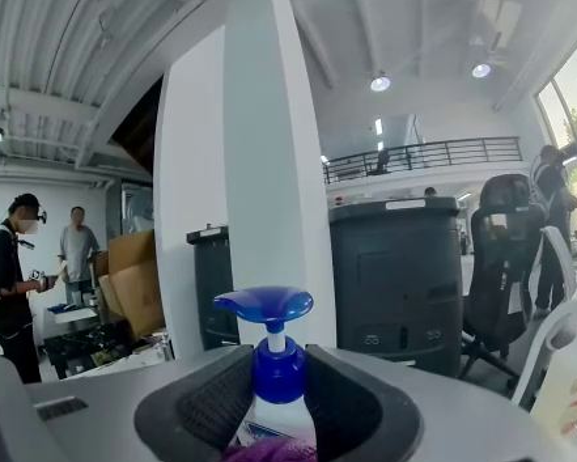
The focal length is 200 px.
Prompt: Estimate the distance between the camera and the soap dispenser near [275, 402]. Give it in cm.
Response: Depth: 9 cm.

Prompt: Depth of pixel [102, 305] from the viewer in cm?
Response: Pixel [102, 305] sits about 109 cm away.

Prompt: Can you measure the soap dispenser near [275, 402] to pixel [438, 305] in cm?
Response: Best guess: 75 cm.

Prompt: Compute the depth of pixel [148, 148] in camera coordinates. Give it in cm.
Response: Around 214 cm.

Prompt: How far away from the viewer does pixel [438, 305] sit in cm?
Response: Estimated at 58 cm.

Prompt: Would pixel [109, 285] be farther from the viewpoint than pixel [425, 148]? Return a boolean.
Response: false

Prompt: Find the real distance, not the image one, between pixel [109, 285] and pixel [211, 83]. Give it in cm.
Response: Looks like 182 cm.

